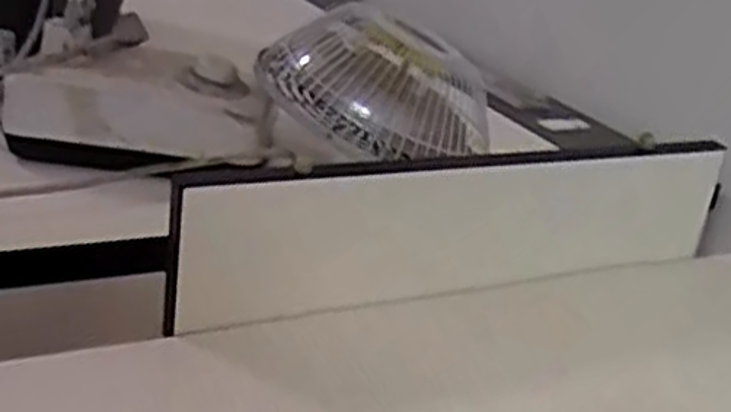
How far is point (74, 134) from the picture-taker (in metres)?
0.720

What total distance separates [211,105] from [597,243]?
0.290 meters

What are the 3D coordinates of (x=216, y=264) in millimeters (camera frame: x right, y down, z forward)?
(-82, 32, 529)

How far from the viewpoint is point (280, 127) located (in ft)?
2.752

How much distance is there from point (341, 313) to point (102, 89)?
26.7cm

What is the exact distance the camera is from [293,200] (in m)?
0.529

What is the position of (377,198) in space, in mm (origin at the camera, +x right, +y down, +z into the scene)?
(7, -4, 552)

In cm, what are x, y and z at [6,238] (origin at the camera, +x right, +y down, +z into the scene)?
(-21.9, 2.0, 58.3)

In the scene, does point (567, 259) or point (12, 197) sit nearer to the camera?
point (12, 197)

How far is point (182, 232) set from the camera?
1.678ft

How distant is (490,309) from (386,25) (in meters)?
0.242

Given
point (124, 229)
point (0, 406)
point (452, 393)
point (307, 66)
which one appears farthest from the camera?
point (307, 66)

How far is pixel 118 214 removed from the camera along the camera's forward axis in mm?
612

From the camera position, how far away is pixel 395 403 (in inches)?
19.00

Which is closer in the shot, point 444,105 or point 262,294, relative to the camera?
point 262,294

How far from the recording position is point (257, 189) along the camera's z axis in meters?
0.514

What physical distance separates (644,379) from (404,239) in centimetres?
15.8

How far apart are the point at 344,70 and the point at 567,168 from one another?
0.182 m

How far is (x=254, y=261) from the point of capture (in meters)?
0.538

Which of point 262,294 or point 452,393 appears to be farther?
point 262,294

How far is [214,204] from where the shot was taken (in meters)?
0.509

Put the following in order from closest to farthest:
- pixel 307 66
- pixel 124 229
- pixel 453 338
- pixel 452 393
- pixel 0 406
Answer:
1. pixel 0 406
2. pixel 452 393
3. pixel 453 338
4. pixel 124 229
5. pixel 307 66

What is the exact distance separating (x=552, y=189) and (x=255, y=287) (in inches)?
7.69
